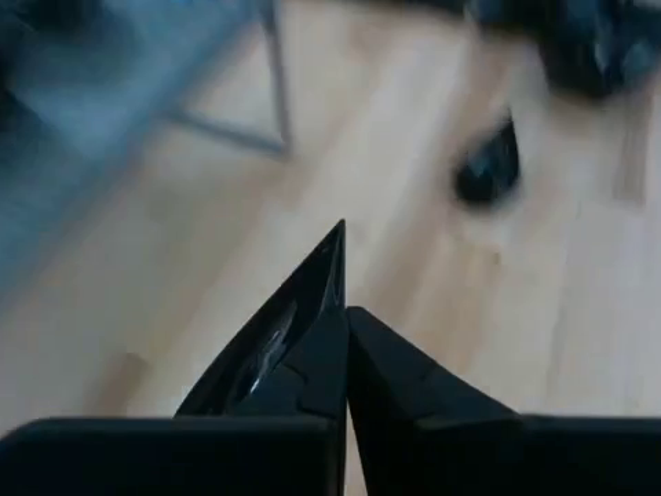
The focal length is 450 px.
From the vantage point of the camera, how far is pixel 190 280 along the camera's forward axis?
31.2cm

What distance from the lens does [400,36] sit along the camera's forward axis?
1.600ft

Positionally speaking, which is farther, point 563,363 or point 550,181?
point 550,181

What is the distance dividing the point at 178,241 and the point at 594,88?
38.1 cm

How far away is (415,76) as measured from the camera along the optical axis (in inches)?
17.56

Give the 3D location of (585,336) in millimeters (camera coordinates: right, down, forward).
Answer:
(160, 56, 287)

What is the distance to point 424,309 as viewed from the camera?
0.30m

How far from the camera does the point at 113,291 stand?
12.08 inches

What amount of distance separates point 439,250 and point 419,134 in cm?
12.3

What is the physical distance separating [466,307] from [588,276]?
90 mm

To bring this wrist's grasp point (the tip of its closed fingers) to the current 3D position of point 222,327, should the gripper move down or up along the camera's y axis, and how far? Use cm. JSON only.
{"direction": "down", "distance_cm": 3.2}

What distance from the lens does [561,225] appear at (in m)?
0.34

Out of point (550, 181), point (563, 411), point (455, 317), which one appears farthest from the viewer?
point (550, 181)

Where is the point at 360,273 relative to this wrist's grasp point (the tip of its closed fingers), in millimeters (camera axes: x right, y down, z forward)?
(16, -2, 205)

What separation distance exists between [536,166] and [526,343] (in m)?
0.16

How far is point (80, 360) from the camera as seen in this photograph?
0.912ft

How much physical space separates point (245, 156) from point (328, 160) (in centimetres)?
7.1

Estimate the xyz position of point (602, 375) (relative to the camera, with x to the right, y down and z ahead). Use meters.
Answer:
(0.162, 0.076, 0.273)

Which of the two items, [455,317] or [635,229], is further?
[635,229]

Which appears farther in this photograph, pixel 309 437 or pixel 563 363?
pixel 563 363

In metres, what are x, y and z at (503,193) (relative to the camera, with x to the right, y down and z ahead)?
(0.130, -0.041, 0.344)

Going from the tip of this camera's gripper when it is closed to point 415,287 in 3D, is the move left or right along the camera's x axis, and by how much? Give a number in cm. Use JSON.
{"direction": "right", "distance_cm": 5.3}

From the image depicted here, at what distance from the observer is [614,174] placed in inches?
14.48

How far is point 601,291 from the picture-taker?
306 mm

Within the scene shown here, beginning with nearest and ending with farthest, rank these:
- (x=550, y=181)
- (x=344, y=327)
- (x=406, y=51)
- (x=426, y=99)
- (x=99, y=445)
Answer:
(x=99, y=445)
(x=344, y=327)
(x=550, y=181)
(x=426, y=99)
(x=406, y=51)

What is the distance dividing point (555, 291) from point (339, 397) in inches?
11.19

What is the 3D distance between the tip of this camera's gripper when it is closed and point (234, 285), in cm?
21.2
